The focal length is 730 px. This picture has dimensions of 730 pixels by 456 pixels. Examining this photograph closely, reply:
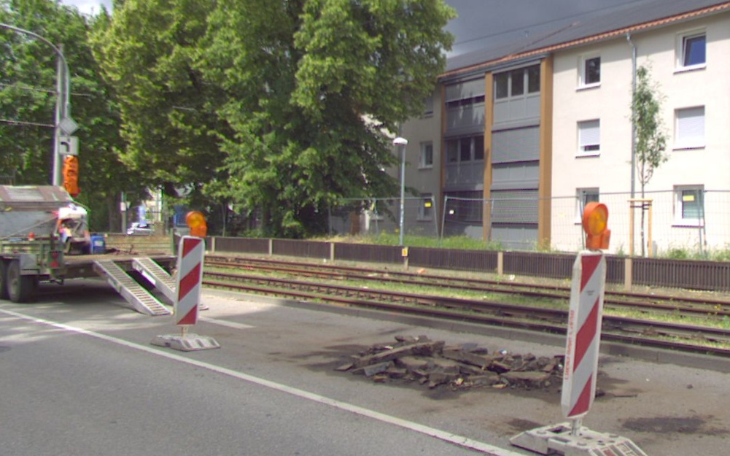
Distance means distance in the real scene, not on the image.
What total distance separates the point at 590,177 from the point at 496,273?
1056cm

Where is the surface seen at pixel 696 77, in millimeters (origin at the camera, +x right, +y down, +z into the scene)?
(11111, -4926, 22981)

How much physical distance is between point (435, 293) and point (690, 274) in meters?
5.29

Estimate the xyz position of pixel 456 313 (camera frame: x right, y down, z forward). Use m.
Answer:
(1.39, 1.24, 10.91)

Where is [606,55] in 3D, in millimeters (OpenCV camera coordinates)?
(9163, -6387, 26474)

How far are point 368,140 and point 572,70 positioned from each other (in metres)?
9.09

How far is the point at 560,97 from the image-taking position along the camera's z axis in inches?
1130

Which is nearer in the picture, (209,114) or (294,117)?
(294,117)

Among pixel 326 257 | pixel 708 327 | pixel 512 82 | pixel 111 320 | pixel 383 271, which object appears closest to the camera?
pixel 708 327

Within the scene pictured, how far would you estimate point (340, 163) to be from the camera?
103 ft

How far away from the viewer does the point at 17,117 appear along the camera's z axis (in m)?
42.8

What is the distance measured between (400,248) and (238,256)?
9.84 metres

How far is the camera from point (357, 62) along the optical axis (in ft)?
97.0

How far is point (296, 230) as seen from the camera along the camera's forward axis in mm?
31728

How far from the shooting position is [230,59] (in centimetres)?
3271

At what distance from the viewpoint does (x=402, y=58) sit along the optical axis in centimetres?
3072

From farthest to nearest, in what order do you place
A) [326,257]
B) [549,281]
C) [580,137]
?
[580,137]
[326,257]
[549,281]

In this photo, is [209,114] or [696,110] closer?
[696,110]

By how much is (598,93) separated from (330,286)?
15500 mm

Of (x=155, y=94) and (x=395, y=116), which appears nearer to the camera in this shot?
(x=395, y=116)

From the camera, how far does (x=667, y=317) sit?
11231mm

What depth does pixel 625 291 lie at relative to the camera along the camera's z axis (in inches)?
599

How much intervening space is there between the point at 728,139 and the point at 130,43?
86.0ft
